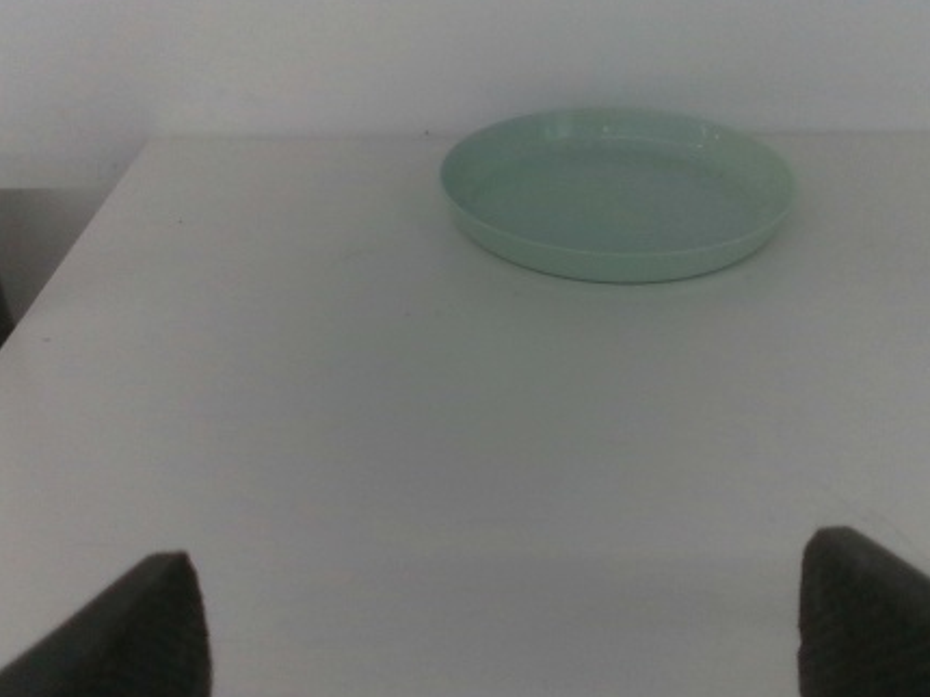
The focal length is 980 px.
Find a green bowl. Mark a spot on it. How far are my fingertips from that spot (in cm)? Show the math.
Where the fingertips would meet: at (521, 599), depth ~ 11.9 cm
Green bowl: at (606, 195), depth ~ 54.5 cm
Ahead = object depth - fingertip depth = 54.5 - 11.9 = 42.6 cm
Right of the fingertips ~ 6.1 cm
Down from the fingertips ~ -12.2 cm
Total distance = sqrt(ahead**2 + right**2 + down**2) = sqrt(42.6**2 + 6.1**2 + (-12.2)**2) = 44.7 cm
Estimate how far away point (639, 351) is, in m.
0.418
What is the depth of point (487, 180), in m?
0.558
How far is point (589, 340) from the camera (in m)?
0.427
